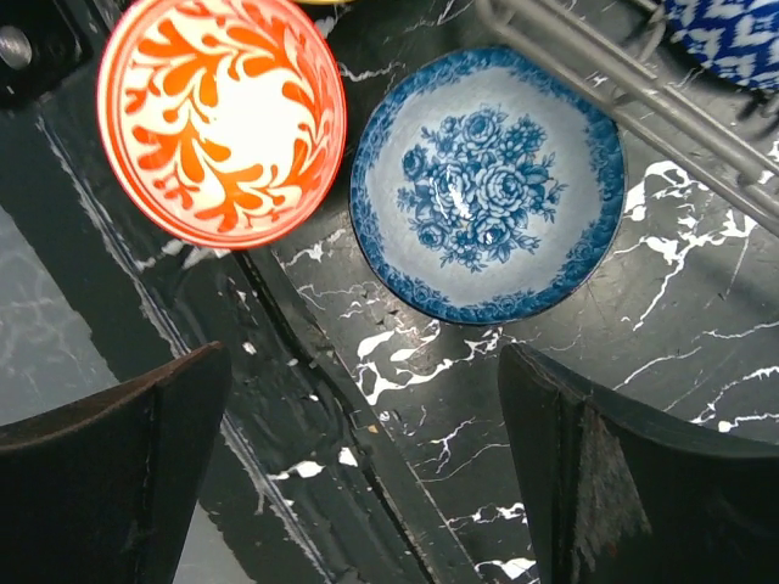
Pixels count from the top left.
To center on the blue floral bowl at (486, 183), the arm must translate right.
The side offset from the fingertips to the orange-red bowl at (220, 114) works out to 7.8cm left.
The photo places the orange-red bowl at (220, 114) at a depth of 24.9cm.
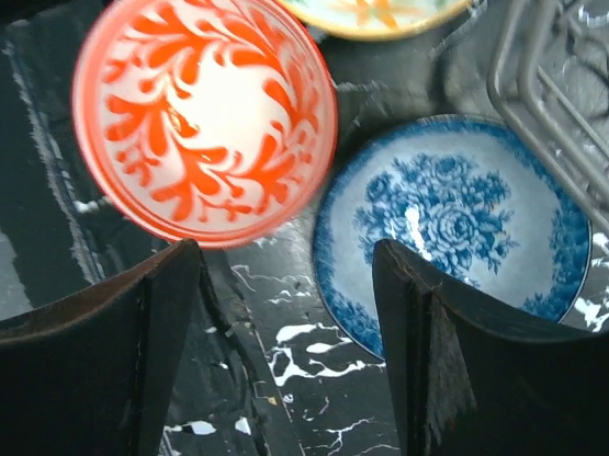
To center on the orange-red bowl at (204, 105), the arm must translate left.
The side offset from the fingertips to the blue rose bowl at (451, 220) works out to 8.4cm right.
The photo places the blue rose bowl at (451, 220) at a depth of 22.8cm.
